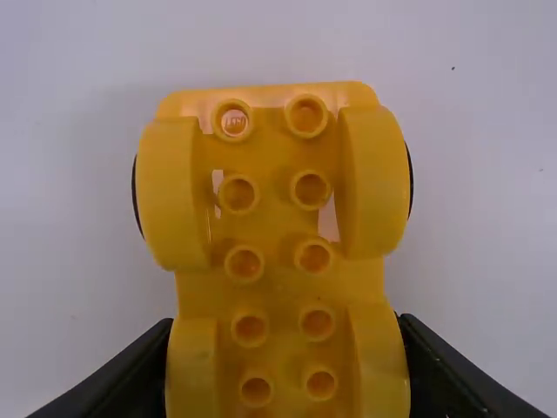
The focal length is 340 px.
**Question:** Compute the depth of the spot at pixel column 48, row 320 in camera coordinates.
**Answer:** approximately 4.8 in

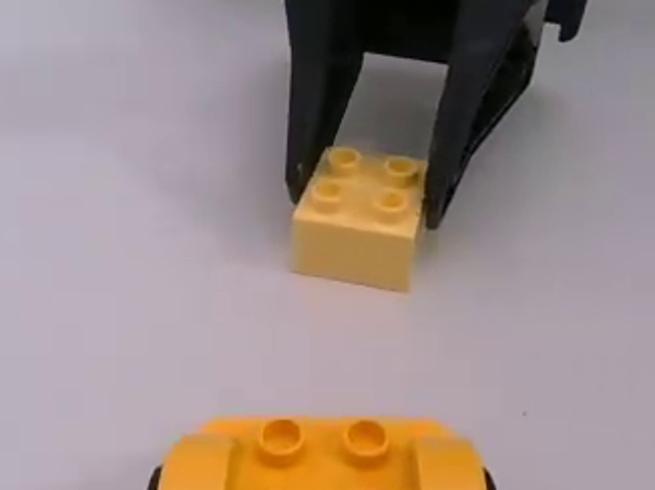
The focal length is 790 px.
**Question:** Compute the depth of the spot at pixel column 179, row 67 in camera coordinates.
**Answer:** approximately 12.1 in

